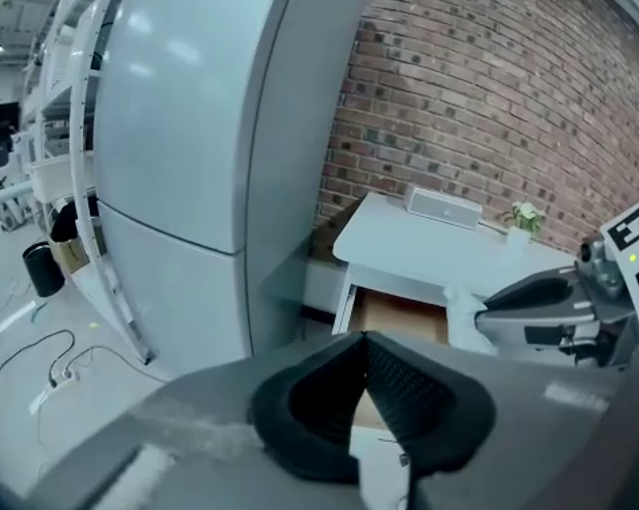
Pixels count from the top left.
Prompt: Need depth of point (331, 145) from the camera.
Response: Around 0.742 meters.

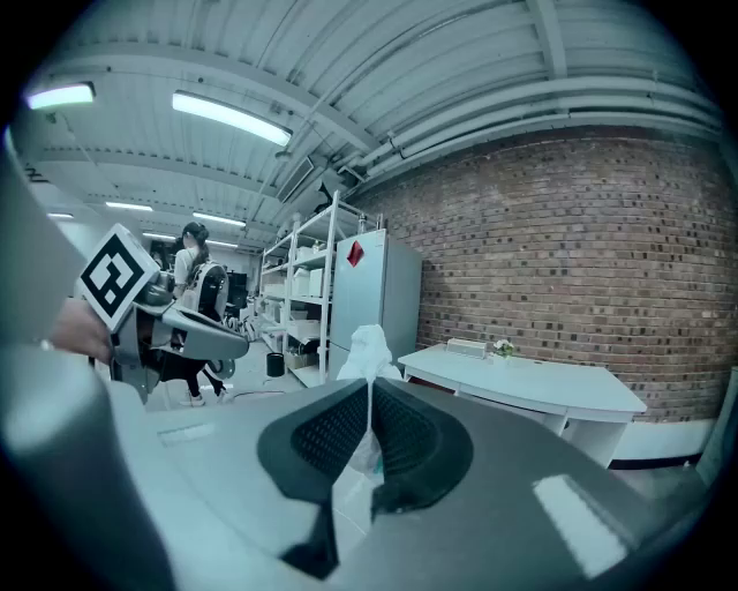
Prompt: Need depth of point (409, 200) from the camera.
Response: Around 1.651 meters.

